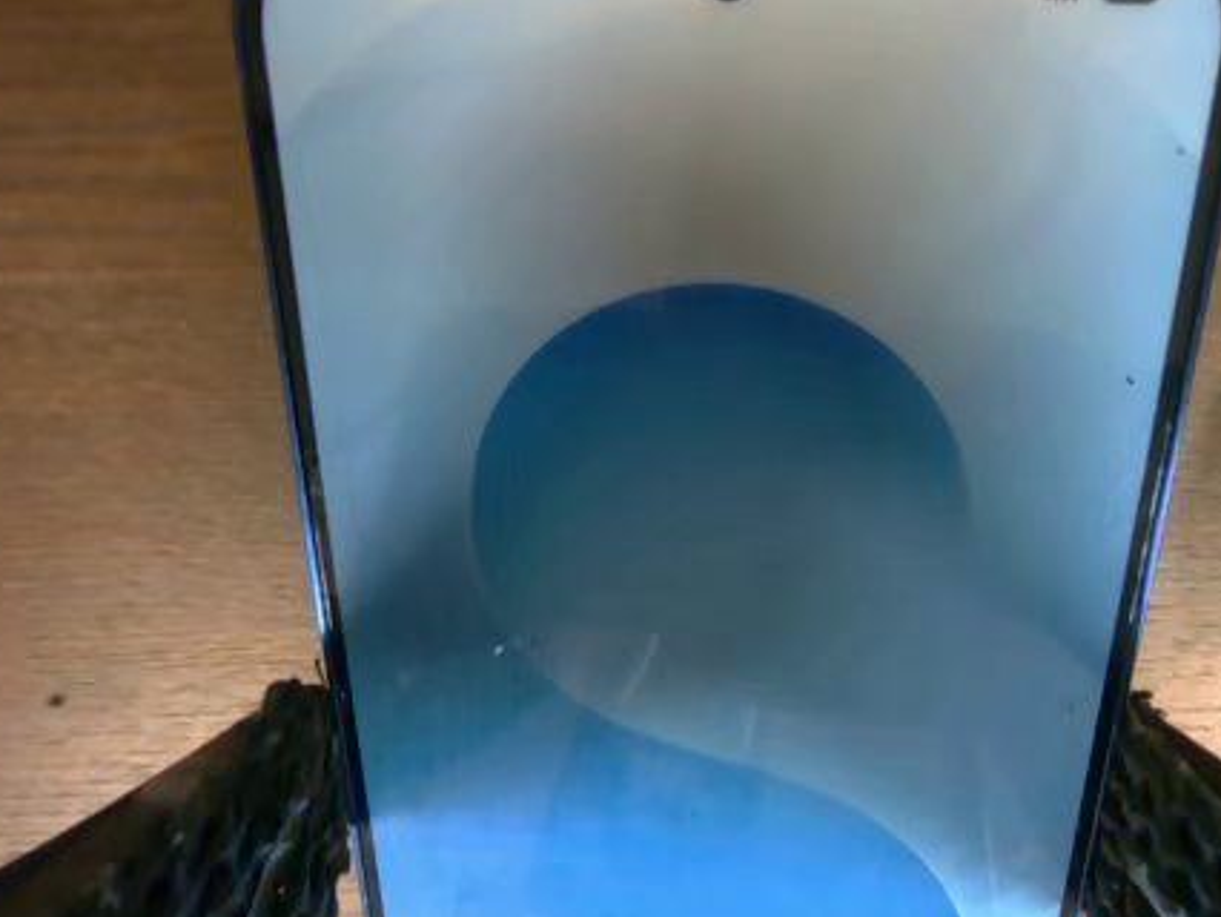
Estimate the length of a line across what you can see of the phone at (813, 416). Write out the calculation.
Real size ~ 7.5 cm
Edges: (293, 416), (1179, 416)
Apparent size = 1179 - 293 = 886 px
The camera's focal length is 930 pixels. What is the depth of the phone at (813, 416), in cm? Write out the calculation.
Depth = focal length * real size / apparent size = 930 * 7.5 / 886 = 7.9 cm
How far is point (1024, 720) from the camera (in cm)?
8.5
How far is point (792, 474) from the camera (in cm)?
8.0
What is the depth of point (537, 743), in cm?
8.9
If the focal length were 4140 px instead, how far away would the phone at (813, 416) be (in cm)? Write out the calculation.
Depth = focal length * real size / apparent size = 4140 * 7.5 / 886 = 35.0 cm
